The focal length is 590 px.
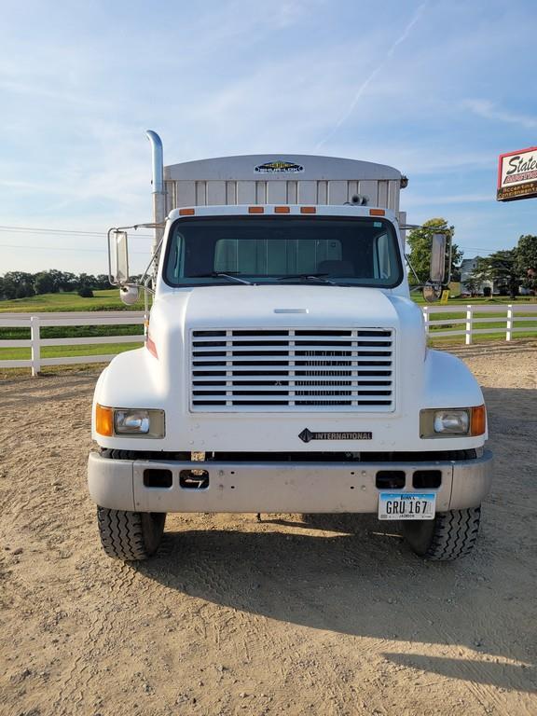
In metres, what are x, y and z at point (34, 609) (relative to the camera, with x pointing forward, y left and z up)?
(3.28, 1.29, -1.38)

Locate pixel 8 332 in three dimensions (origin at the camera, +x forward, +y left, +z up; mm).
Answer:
(28875, 12606, 1245)

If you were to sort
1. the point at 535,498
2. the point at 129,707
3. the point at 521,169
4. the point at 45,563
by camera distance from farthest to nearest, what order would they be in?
the point at 521,169
the point at 535,498
the point at 45,563
the point at 129,707

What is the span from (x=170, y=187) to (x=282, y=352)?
371 centimetres

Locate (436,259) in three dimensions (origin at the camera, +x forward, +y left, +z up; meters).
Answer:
(5.00, -1.41, 0.83)

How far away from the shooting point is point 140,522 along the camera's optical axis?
11.7ft

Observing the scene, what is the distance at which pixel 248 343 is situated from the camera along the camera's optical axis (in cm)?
328

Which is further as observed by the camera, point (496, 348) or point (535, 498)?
point (496, 348)

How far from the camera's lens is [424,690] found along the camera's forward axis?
264 centimetres

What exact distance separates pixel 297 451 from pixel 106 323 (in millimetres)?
10496

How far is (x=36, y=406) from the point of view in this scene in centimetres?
920

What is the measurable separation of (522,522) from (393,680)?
2.32 m

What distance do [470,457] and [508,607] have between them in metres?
0.85

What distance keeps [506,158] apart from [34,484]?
22.4 m

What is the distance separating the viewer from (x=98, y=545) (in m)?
4.11

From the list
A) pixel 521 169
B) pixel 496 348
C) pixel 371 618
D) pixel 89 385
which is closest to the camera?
pixel 371 618

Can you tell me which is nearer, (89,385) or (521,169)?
(89,385)

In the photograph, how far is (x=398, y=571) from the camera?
3.76 m

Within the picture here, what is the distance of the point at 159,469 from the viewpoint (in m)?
3.22

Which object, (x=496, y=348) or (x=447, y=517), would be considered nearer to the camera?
(x=447, y=517)

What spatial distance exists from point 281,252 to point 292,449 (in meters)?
1.80

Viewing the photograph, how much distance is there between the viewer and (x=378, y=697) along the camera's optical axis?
258cm

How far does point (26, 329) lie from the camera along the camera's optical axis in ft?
98.2
